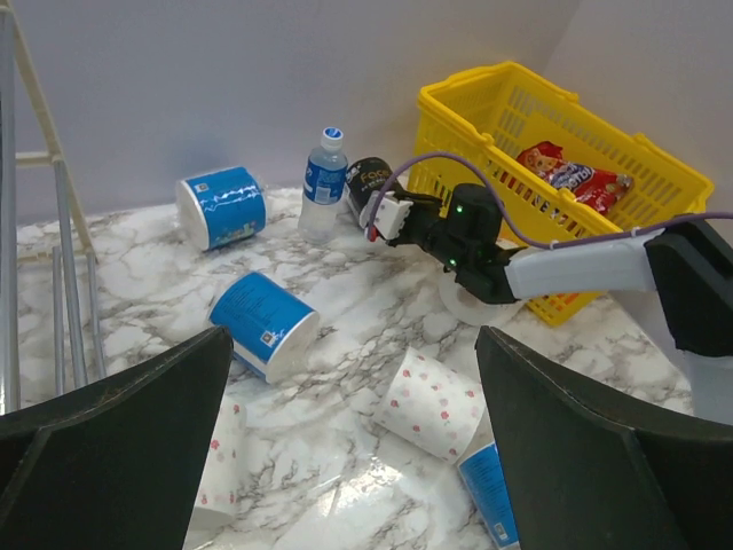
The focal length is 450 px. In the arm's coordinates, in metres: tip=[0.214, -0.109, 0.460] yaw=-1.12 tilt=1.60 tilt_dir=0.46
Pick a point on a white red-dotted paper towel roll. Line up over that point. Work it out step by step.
White red-dotted paper towel roll: at (433, 406)
Going straight down, the gripper lands: below the image
Offset right in the image ≈ 0.167 m
Offset up in the image ≈ 0.158 m
Image right, in the arm's axes = (cos(yaw), sin(yaw)) = (cos(-1.12), sin(-1.12)) = (0.436, -0.900)
Image up, in the arm's axes = (-sin(yaw), cos(yaw)) = (0.900, 0.436)
Move = offset right × image right + offset up × image up = 0.167 × (0.436, -0.900) + 0.158 × (0.900, 0.436) = (0.215, -0.081) m
New position = tip + move = (0.214, -0.109) + (0.215, -0.081) = (0.429, -0.190) m
Distance to move = √(0.215² + (-0.081)²) = 0.230 m
Lined up before the move (within 0.02 m)? 0.230 ≥ 0.02, so no
